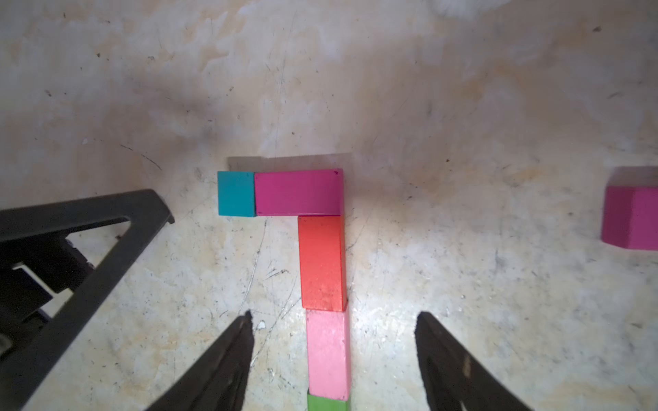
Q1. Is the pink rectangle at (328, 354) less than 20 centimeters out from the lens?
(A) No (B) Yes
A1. (B)

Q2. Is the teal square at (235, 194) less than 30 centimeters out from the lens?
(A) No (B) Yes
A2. (B)

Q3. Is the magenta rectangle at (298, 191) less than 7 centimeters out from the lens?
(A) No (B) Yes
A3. (A)

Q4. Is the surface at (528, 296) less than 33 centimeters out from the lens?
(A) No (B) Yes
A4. (B)

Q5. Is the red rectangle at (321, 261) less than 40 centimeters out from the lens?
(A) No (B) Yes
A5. (B)

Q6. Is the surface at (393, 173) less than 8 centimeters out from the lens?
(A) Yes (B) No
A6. (B)

